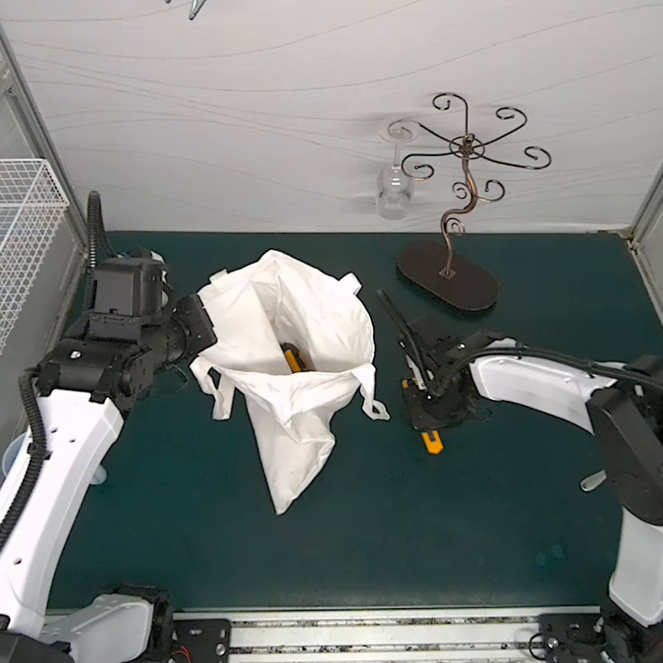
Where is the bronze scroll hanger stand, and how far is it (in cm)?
(427, 267), 116.2 cm
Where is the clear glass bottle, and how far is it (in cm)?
(395, 189), 101.6 cm
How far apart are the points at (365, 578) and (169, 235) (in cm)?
83.3
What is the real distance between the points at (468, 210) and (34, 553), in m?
0.795
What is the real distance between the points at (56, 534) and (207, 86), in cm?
78.2
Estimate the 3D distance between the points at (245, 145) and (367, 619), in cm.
82.4
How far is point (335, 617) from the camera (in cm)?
78.2
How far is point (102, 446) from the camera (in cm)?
49.7
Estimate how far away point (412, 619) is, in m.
0.784
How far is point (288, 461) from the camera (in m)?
0.864
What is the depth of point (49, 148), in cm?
107.5
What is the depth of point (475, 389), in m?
0.699
